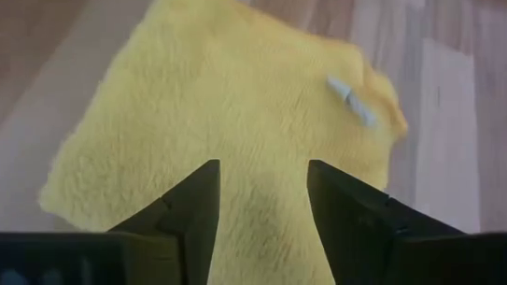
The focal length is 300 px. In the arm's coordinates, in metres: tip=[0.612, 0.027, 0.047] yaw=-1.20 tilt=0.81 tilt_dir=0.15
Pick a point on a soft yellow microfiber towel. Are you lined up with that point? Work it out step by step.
Soft yellow microfiber towel: pixel (214, 92)
Spot straight below the gripper: (237, 190)
Gap right in the picture ~ -0.014 m
Gap up in the picture ~ 0.049 m
Picture right, in the arm's axes = (cos(yaw), sin(yaw)) = (cos(-1.20), sin(-1.20)) = (0.362, -0.932)
Picture up, in the arm's axes = (-sin(yaw), cos(yaw)) = (0.932, 0.362)
Move = gap right * picture right + gap up * picture up = -0.014 * (0.362, -0.932) + 0.049 * (0.932, 0.362) = (0.041, 0.031) m
Goal = tip + move = (0.612, 0.027) + (0.041, 0.031) = (0.653, 0.058) m
Length of the move = sqrt(0.041**2 + 0.031**2) = 0.051 m
Lined up (within 0.02 m)? 0.051 >= 0.02, so no
